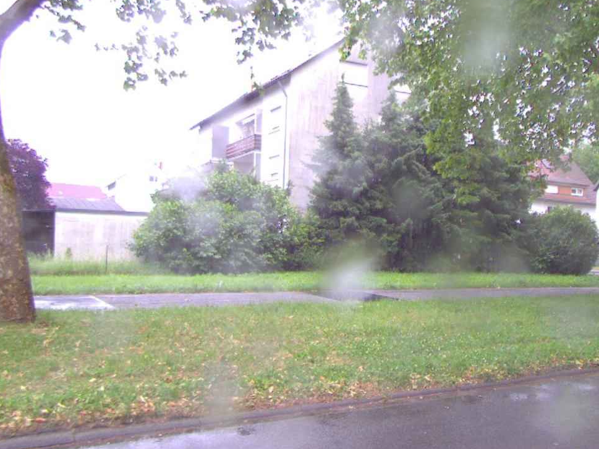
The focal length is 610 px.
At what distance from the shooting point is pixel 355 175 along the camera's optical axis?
1192 inches

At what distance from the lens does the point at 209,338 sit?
303 inches

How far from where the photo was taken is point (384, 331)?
8607 millimetres

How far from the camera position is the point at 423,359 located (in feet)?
23.0

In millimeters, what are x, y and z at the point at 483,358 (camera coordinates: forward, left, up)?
(7163, -2206, -1541)

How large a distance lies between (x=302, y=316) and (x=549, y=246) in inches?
1124

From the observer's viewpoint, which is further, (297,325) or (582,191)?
(582,191)

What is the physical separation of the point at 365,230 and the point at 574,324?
19989 mm

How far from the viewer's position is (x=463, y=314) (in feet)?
35.0

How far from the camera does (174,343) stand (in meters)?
7.37

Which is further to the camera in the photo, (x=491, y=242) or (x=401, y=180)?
(x=491, y=242)

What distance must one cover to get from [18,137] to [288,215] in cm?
3366

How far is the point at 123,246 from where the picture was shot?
27889 mm

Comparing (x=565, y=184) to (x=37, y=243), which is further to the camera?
(x=565, y=184)

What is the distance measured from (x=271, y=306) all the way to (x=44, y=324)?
3974mm

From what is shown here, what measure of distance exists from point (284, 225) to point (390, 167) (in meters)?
6.56

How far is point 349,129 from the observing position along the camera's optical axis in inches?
1202

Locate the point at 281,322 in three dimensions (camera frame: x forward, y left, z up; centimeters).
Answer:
(917, 27, -143)

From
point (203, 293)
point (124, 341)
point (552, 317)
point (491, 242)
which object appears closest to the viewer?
point (124, 341)

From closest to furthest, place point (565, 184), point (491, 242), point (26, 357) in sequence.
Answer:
point (26, 357)
point (491, 242)
point (565, 184)

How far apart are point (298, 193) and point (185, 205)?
10.9 metres

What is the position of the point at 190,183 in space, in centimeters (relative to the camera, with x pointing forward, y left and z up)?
(2649, 469, 170)

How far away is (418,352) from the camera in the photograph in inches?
287
